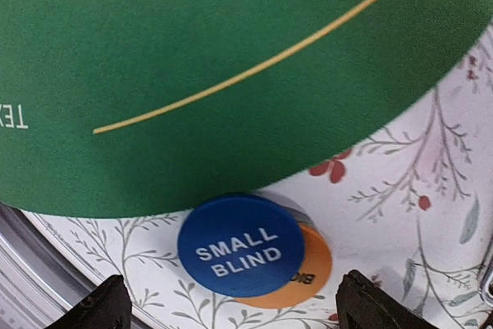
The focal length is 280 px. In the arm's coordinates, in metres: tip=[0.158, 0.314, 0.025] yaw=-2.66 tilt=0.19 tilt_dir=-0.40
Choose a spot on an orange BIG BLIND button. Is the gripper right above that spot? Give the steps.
Orange BIG BLIND button: pixel (308, 281)
Spot straight below the gripper: (236, 274)
Offset right in the picture: about 0.030 m
Offset up in the picture: about -0.008 m
Picture right, in the arm's axes = (cos(yaw), sin(yaw)) = (cos(-2.66), sin(-2.66)) = (-0.886, -0.463)
Picture up, in the arm's axes = (-sin(yaw), cos(yaw)) = (0.463, -0.886)
Move = offset right * picture right + offset up * picture up = 0.030 * (-0.886, -0.463) + (-0.008) * (0.463, -0.886) = (-0.030, -0.007) m
Goal = tip + move = (0.158, 0.314) + (-0.030, -0.007) = (0.128, 0.307) m
Distance to move = sqrt((-0.030)^2 + (-0.007)^2) = 0.031 m
Lined up (within 0.02 m)? 0.031 >= 0.02, so no
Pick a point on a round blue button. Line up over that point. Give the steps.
Round blue button: pixel (240, 243)
Spot straight below the gripper: (236, 274)
Offset right in the picture: about 0.003 m
Offset up in the picture: about 0.016 m
Picture right, in the arm's axes = (cos(yaw), sin(yaw)) = (cos(-2.66), sin(-2.66)) = (-0.886, -0.463)
Picture up, in the arm's axes = (-sin(yaw), cos(yaw)) = (0.463, -0.886)
Move = offset right * picture right + offset up * picture up = 0.003 * (-0.886, -0.463) + 0.016 * (0.463, -0.886) = (0.005, -0.016) m
Goal = tip + move = (0.158, 0.314) + (0.005, -0.016) = (0.163, 0.298) m
Distance to move = sqrt(0.005^2 + (-0.016)^2) = 0.017 m
Lined up before the move (within 0.02 m)? 0.017 < 0.02, so yes
